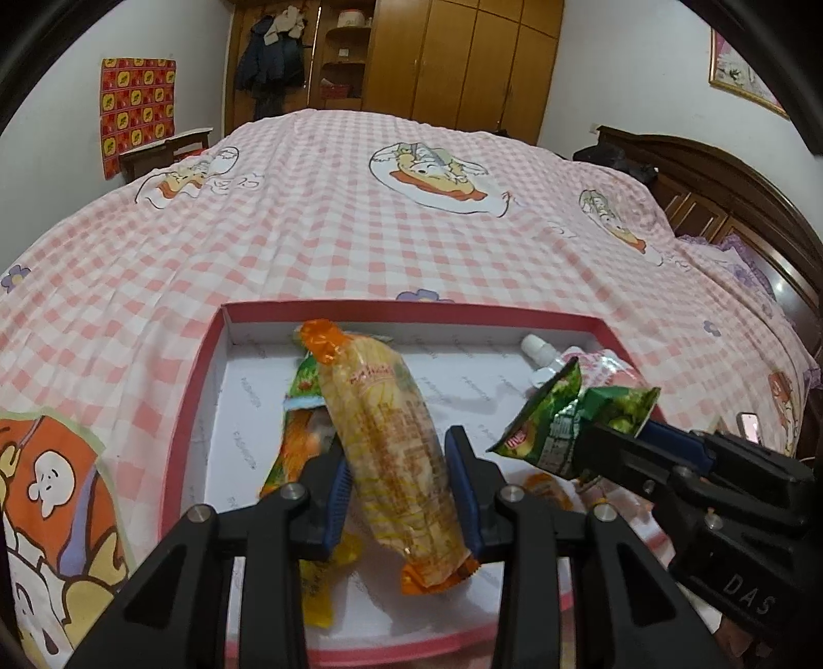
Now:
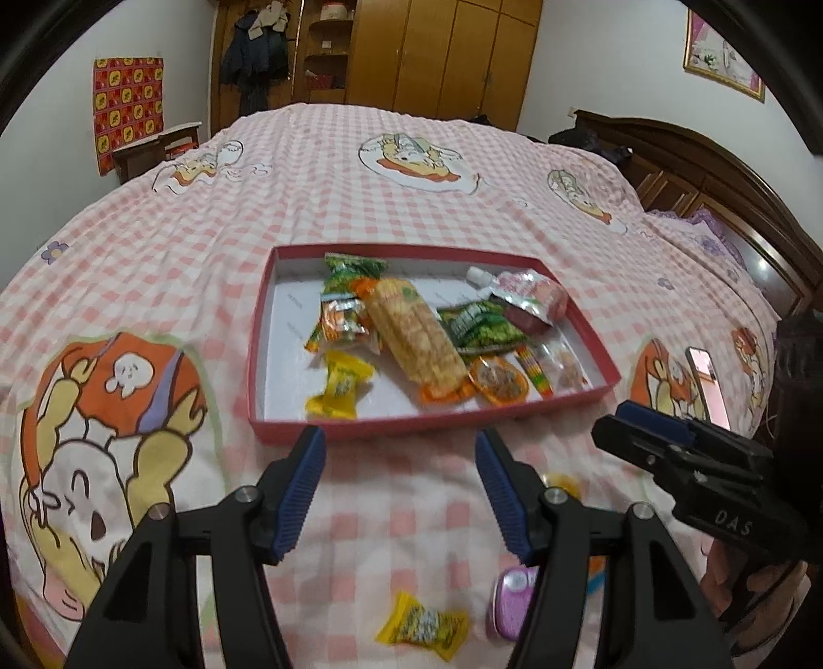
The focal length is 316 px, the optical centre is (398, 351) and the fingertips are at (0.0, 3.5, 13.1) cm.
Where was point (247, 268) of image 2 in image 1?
[192, 332]
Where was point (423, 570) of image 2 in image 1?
out of view
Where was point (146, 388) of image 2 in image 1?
[66, 508]
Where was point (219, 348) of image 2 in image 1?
[136, 476]
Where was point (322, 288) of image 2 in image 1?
[292, 373]
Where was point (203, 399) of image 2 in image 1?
[122, 549]
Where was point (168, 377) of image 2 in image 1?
[84, 503]
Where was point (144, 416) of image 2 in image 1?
[64, 552]
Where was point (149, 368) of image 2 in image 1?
[70, 477]
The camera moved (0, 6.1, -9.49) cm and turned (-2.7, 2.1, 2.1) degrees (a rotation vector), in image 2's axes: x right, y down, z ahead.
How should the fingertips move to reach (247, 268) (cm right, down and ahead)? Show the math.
In image 1: (192, 332)
Lens distortion: too large to triangulate
Depth ~ 26.5 cm
Right of the camera ~ -14.2 cm
Down from the camera ~ -7.8 cm
Offset = (right, down, depth) - fingertips = (-14.2, -7.8, 26.5) - (0.0, 3.5, 13.1) = (-14.2, -11.3, 13.4) cm
Is that point where the fingertips would close? no
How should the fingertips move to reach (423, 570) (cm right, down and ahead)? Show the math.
In image 1: out of view, so can't triangulate
Depth ~ 14.5 cm
Right of the camera ~ 1.4 cm
Down from the camera ~ 12.2 cm
Offset = (right, down, depth) - fingertips = (1.4, 12.2, 14.5) - (0.0, 3.5, 13.1) = (1.4, 8.7, 1.4) cm
Is that point where the fingertips would close? no
